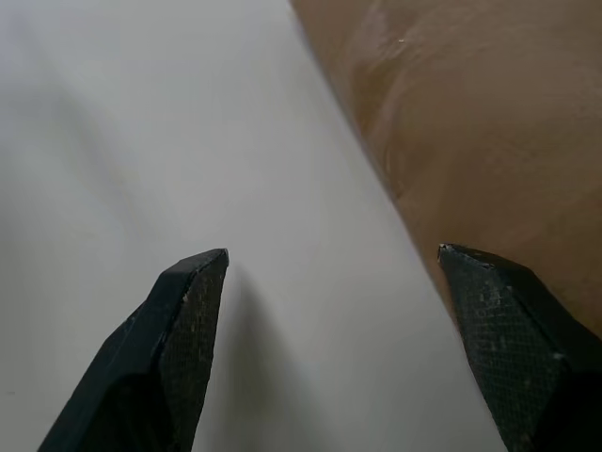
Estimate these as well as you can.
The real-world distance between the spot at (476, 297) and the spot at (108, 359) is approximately 7.4 centimetres.
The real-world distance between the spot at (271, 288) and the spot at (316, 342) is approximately 2.2 centimetres.
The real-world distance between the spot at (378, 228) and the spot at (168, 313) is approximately 8.1 centimetres.
